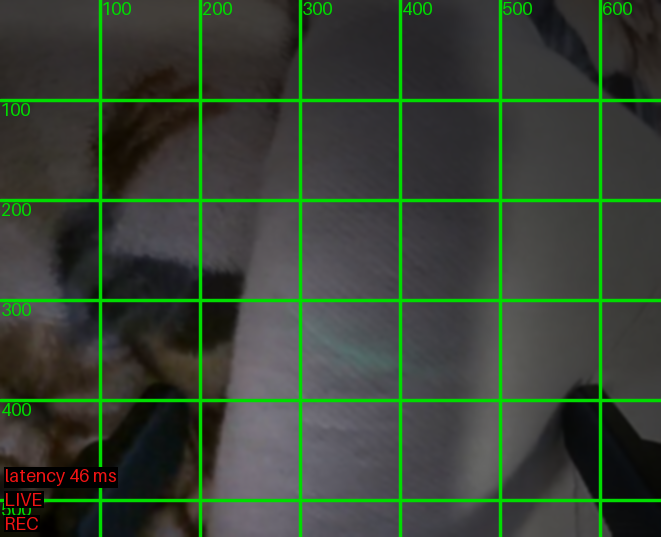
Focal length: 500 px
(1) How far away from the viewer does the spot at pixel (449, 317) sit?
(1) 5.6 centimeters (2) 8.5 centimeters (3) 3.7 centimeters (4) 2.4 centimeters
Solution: 2
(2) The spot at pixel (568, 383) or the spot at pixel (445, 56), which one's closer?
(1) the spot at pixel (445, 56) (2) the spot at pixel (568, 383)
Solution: 1
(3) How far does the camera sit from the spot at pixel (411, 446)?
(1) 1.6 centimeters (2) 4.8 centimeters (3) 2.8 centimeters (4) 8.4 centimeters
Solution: 4
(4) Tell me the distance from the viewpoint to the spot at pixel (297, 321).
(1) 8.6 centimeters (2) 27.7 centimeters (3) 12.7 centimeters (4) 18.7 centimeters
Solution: 1
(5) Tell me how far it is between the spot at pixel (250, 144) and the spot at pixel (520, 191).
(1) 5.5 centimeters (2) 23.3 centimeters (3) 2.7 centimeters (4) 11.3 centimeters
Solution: 1
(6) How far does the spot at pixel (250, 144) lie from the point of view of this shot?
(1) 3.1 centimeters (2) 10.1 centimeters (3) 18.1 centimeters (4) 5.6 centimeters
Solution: 2
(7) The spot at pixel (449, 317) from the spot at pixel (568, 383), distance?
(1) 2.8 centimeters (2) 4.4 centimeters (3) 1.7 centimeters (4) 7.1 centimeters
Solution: 2
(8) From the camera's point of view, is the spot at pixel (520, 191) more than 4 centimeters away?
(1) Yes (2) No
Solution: 1
